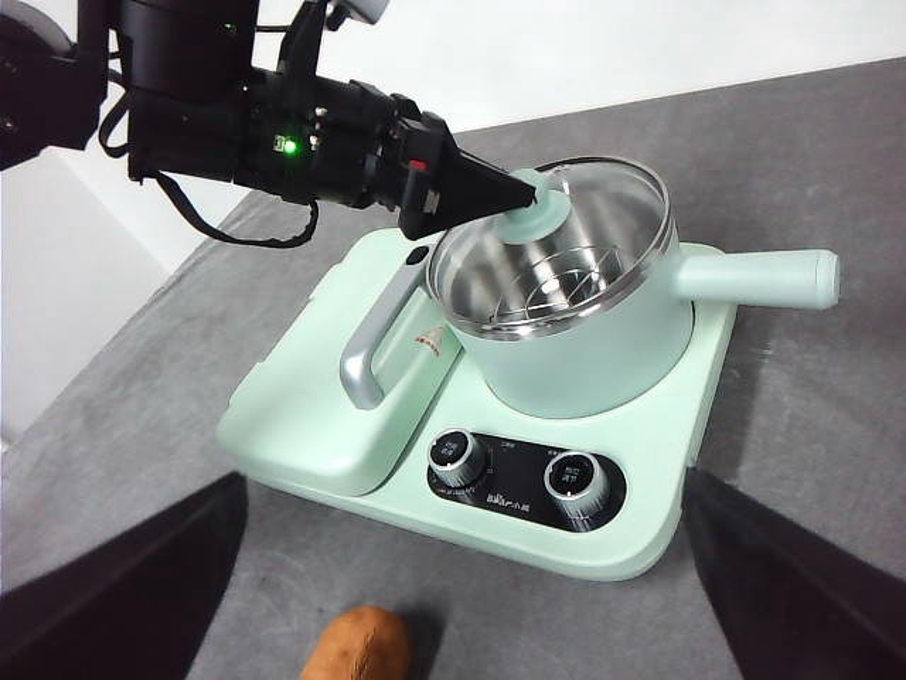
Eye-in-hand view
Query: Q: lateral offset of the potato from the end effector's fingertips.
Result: The sideways correction needed to align the end effector with the potato is 2.3 in to the left.
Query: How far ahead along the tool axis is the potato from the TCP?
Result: The approach-axis offset between the TCP and the potato is 6.9 in.
